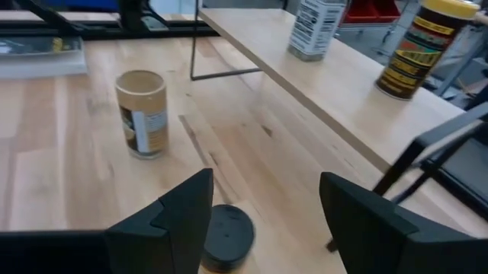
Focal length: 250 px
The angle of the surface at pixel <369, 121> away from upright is 90°.
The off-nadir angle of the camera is 48°.
